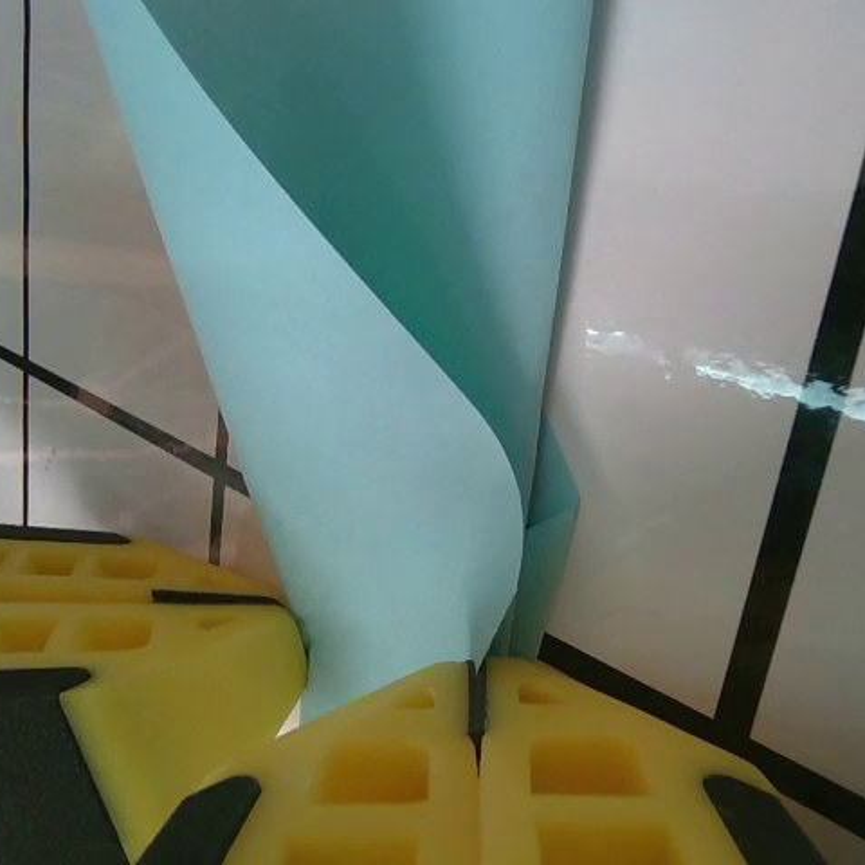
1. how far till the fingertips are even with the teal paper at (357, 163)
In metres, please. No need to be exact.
0.03 m
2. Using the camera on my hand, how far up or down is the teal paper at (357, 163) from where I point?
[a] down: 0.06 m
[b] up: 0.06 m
b
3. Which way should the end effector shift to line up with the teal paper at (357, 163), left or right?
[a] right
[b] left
b
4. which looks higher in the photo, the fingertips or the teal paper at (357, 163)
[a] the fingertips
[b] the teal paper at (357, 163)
b
